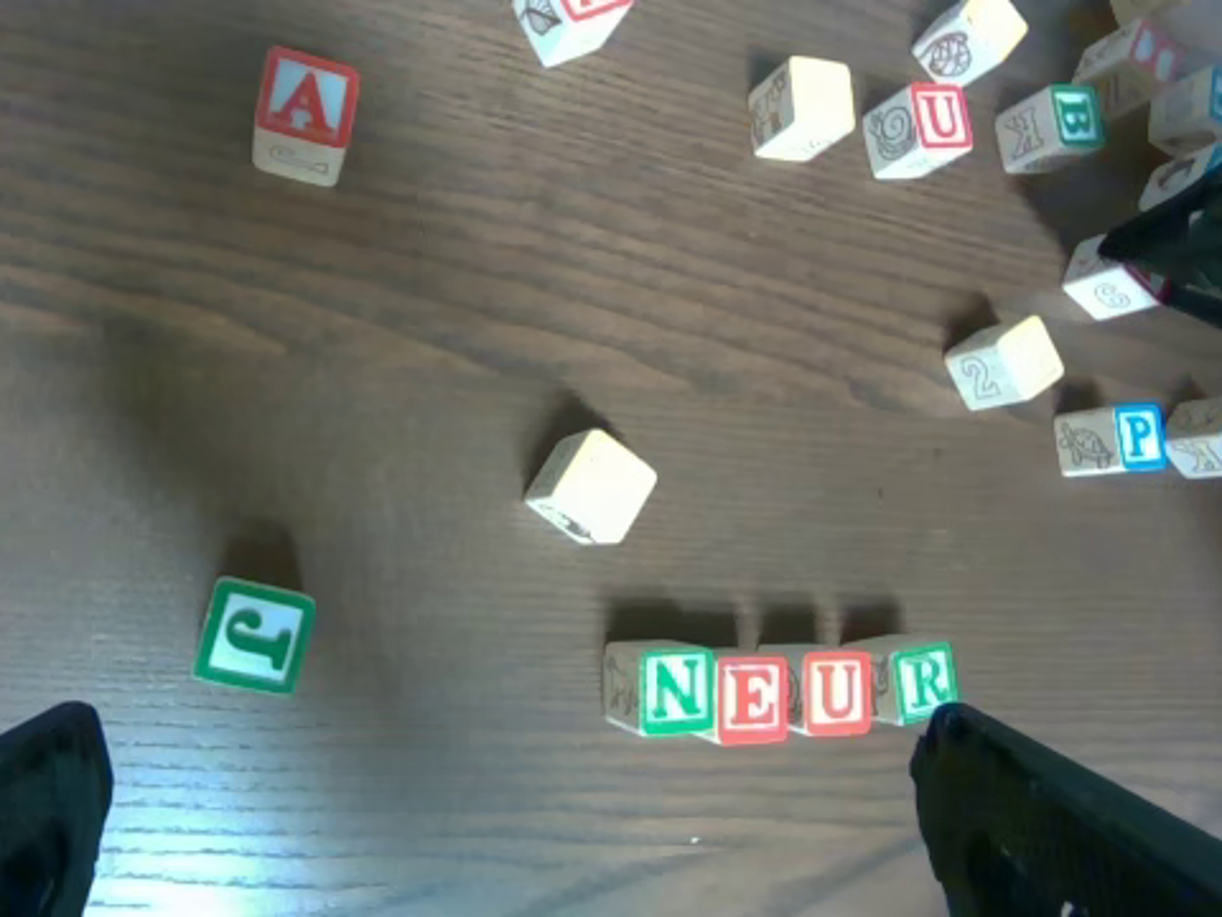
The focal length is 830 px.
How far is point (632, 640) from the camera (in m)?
0.32
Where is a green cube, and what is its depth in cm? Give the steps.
Location: (258, 622)
Edges: (244, 685), (268, 586)
Span in the image = √((268 - 244)² + (685 - 586)²) = 102 px
True span ≈ 3.0 cm
Depth = focal length · true span / span in the image = 830 · 3.0 / 102 = 24.4 cm
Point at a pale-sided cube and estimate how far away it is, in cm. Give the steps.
Location: (800, 103)
Edges: (749, 109), (854, 109)
Span in the image = 854 - 749 = 105 px
True span ≈ 4.2 cm
Depth = focal length · true span / span in the image = 830 · 4.2 / 105 = 33.2 cm
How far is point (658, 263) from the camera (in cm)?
34.0
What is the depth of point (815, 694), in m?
0.31
